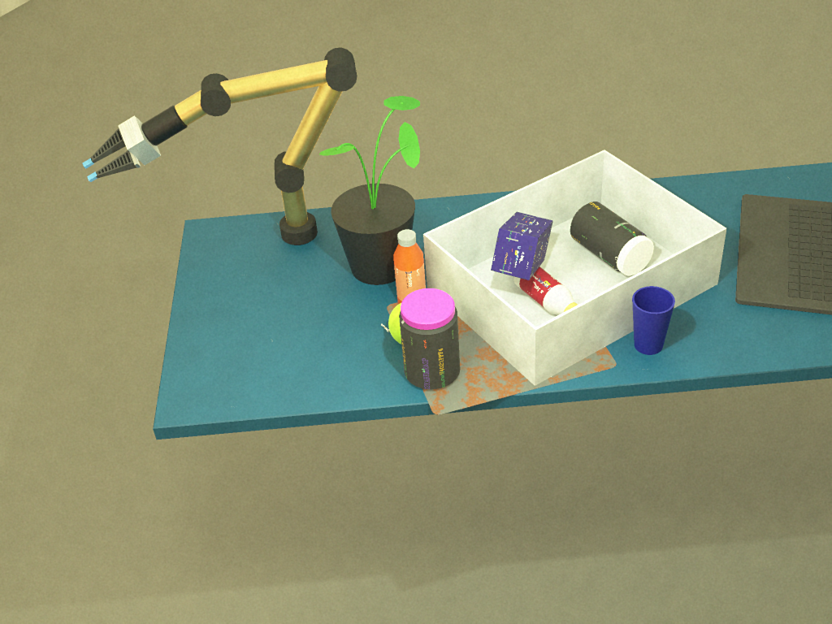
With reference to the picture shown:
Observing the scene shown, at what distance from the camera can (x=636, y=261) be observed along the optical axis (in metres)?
1.870

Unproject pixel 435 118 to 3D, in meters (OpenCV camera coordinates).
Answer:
(0.067, -0.648, 3.640)

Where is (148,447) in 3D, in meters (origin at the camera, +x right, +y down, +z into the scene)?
(-0.643, 0.325, 2.616)

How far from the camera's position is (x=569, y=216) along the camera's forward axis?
6.634 ft

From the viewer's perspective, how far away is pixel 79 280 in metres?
3.110

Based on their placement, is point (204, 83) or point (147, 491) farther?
point (147, 491)

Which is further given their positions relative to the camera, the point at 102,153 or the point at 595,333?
the point at 102,153

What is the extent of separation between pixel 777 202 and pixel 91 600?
160.5 centimetres

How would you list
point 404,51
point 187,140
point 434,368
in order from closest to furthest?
point 434,368, point 187,140, point 404,51

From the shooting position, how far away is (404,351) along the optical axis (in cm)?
169.7

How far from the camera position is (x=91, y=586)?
7.638 feet

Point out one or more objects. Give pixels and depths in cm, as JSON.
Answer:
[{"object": "cup", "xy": [651, 318], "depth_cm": 168.8}, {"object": "bottle", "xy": [547, 292], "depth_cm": 180.9}]

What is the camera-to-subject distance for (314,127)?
6.149 ft

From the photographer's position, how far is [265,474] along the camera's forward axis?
2529 mm

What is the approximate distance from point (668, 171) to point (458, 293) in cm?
172.3

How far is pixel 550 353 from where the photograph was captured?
169.3 cm

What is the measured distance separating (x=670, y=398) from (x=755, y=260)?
2.611ft

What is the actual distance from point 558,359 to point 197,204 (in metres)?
1.913
